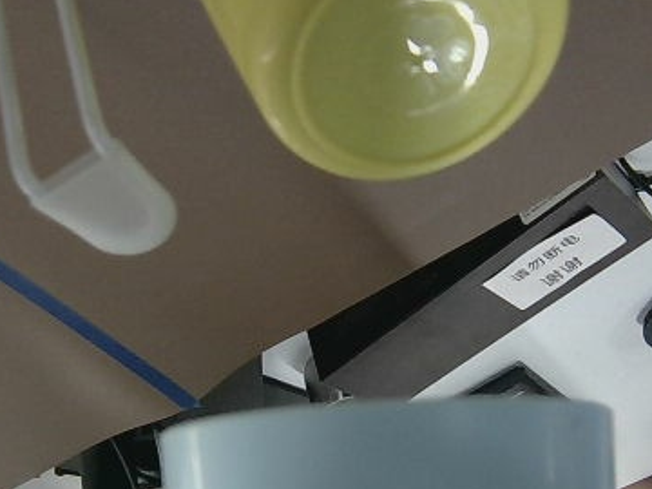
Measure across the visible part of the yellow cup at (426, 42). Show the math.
Physical span ≈ 6.0 cm
Opposite edges: (225, 42), (562, 42)
Span in pixels = 562 - 225 = 337 px
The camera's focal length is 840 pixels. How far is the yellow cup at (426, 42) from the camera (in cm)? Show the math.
Depth = focal length * physical span / span in pixels = 840 * 6.0 / 337 = 15.0 cm
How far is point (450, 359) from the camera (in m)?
0.58
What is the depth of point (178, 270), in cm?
40.3
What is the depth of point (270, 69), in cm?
14.1
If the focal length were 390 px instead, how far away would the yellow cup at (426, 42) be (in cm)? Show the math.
Depth = focal length * physical span / span in pixels = 390 * 6.0 / 337 = 6.9 cm
